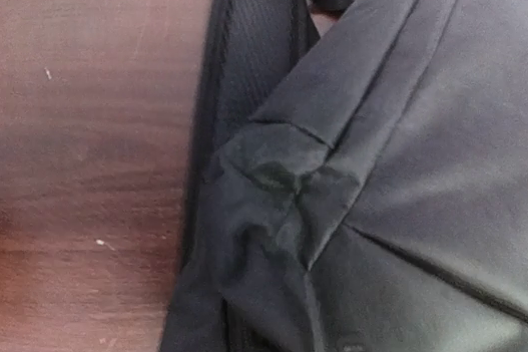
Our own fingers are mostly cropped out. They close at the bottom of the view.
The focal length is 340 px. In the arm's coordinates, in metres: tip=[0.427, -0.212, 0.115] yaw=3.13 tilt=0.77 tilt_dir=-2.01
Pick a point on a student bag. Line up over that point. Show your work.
Student bag: at (445, 151)
Spot straight below the gripper: (241, 304)
Gap right in the picture ≈ 0.067 m
Gap up in the picture ≈ 0.071 m
Picture right, in the arm's axes = (cos(yaw), sin(yaw)) = (cos(3.13), sin(3.13)) = (-1.000, 0.012)
Picture up, in the arm's axes = (-sin(yaw), cos(yaw)) = (-0.012, -1.000)
Move = gap right · picture right + gap up · picture up = 0.067 · (-1.000, 0.012) + 0.071 · (-0.012, -1.000) = (-0.068, -0.070) m
New position = tip + move = (0.427, -0.212) + (-0.068, -0.070) = (0.359, -0.282) m
Length of the move = √((-0.068)² + (-0.070)²) = 0.098 m
Lined up already (within 0.02 m)? 0.098 ≥ 0.02, so no
